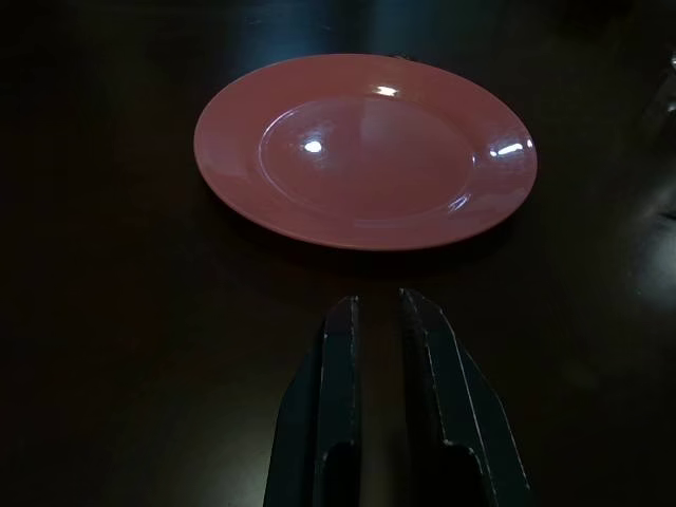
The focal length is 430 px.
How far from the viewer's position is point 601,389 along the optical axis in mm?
180

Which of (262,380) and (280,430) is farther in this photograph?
(262,380)

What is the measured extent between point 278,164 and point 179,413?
0.148 meters

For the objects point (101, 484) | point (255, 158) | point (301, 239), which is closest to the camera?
point (101, 484)

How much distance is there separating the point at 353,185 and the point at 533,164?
10.4 centimetres

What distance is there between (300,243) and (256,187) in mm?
41

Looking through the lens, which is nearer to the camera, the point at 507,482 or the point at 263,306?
the point at 507,482

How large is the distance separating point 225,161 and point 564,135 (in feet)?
0.788

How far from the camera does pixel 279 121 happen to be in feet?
0.928

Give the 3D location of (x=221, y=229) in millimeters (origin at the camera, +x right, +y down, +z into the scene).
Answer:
(-65, -12, 228)

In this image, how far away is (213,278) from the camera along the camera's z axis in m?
0.207

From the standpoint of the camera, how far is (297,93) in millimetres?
301

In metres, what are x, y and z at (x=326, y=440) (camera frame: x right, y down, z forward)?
(-0.003, 0.029, 0.066)

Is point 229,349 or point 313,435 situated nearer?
point 313,435

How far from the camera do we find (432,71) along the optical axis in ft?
1.039

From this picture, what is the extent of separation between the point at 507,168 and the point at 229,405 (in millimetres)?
195

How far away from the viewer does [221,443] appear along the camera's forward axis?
156 millimetres

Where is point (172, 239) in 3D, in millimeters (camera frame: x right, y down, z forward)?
(-88, -7, 222)

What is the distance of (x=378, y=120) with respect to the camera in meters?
0.293

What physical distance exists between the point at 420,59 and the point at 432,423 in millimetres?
375

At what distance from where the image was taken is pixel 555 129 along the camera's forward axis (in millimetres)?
318

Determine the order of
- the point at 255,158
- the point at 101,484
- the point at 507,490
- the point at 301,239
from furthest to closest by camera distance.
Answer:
the point at 255,158, the point at 301,239, the point at 101,484, the point at 507,490

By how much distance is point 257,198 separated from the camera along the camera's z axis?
22.5 cm
